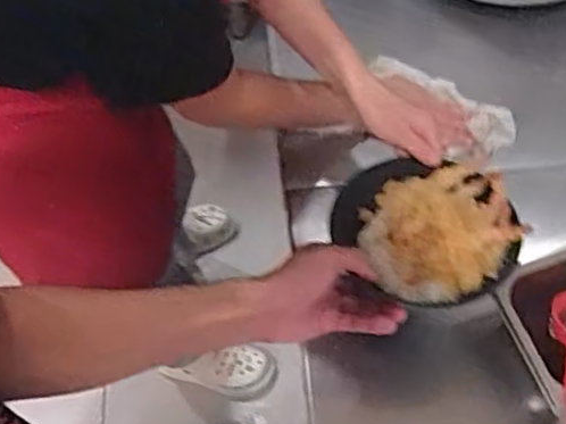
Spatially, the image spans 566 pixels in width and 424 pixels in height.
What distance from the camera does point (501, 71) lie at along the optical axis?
1.073 m

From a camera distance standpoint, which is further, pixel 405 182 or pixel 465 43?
pixel 465 43

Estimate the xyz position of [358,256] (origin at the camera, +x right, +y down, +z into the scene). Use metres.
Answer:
(0.071, 0.042, 0.667)

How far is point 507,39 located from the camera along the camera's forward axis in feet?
3.554

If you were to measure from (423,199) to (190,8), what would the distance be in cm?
178.4

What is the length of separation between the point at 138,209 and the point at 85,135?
107mm

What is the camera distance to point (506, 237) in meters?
0.679

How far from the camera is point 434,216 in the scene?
0.700m

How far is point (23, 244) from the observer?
33.63 inches

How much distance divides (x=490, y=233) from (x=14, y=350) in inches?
17.04

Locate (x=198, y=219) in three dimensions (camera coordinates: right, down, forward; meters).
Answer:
(-0.219, 0.021, 1.866)

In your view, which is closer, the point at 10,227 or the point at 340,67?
the point at 340,67

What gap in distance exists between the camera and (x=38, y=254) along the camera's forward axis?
2.823 ft

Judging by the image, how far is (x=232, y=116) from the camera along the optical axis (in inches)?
33.24

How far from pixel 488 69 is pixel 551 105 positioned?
0.111 m

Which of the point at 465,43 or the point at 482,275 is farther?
the point at 465,43

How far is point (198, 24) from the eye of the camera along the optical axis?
7.428ft

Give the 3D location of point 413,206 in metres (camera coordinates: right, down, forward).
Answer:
(0.132, -0.006, 0.720)

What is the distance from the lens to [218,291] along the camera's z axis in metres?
0.621

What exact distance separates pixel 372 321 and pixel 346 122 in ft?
1.195

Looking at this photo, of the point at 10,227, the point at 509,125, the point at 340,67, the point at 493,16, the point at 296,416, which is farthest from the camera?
the point at 296,416

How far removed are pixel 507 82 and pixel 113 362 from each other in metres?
0.767

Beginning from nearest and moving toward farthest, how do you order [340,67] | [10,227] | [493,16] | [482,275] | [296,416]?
[482,275] → [340,67] → [10,227] → [493,16] → [296,416]
